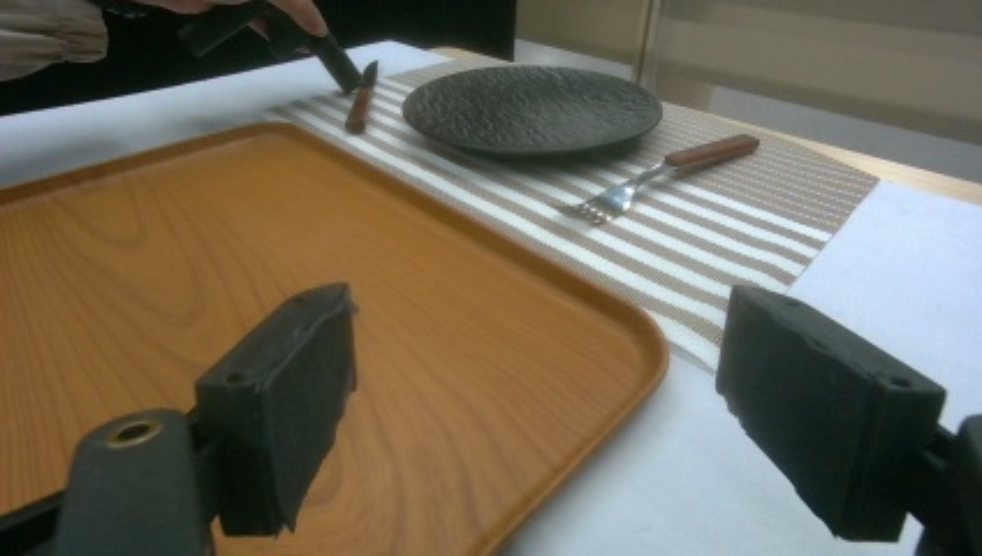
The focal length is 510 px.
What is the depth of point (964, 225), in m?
0.303
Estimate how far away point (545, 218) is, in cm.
30.8
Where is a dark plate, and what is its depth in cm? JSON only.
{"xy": [510, 110], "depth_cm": 43.1}
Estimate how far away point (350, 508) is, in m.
0.162
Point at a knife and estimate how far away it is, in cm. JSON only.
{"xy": [362, 98], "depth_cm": 47.9}
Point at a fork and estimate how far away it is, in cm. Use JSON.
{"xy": [607, 205], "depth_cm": 31.8}
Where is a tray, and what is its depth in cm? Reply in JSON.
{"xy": [160, 242], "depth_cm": 28.4}
